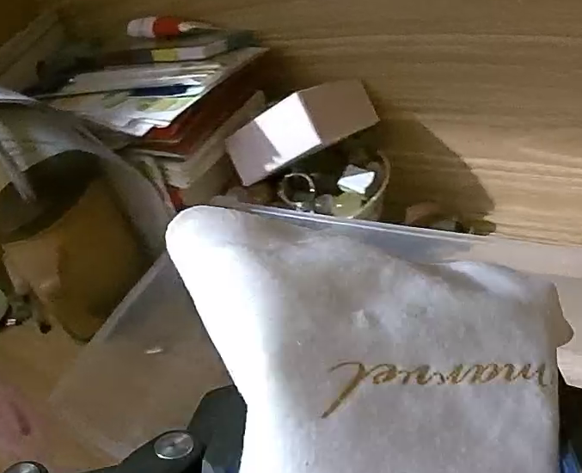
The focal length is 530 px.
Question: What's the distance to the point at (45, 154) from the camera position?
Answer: Estimated at 14.8 inches.

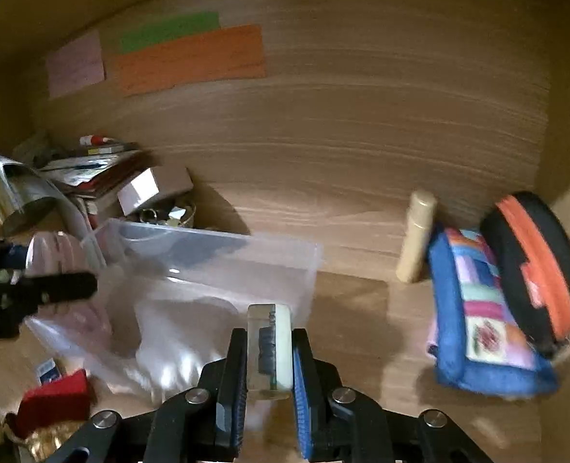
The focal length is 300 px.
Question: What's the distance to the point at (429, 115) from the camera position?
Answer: Estimated at 10.6 inches.

